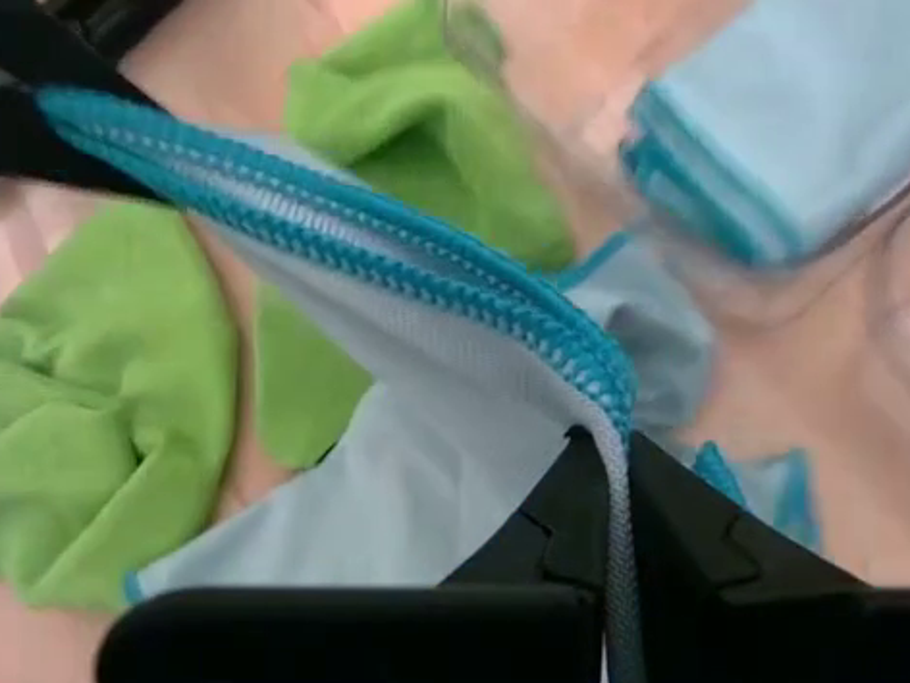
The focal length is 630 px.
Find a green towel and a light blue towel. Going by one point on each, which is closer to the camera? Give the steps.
Green towel: pixel (89, 377), depth ≈ 30.9 cm
Light blue towel: pixel (797, 116), depth ≈ 24.9 cm
Depths: 24.9 < 30.9
Closer: light blue towel
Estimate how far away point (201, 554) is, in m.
0.291
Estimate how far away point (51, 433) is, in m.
0.295
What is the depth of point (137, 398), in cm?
30.8
